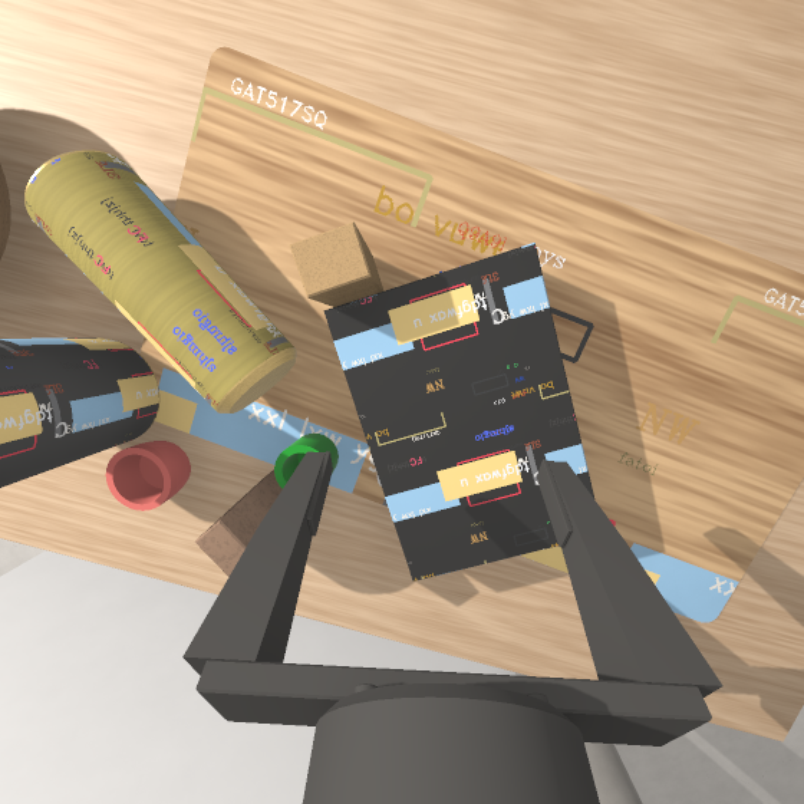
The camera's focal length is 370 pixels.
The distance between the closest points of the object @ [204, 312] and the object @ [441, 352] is 25 mm.
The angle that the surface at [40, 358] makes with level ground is 90 degrees.
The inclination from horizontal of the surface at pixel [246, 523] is 90 degrees.
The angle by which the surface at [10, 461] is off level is 90 degrees.
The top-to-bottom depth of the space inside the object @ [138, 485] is 20 mm.
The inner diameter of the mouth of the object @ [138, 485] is 31 mm.
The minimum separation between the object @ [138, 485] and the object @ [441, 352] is 122 mm.
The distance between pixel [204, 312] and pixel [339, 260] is 73 mm.
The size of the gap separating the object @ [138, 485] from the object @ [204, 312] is 53 mm.
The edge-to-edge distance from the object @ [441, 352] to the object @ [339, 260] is 3 mm.
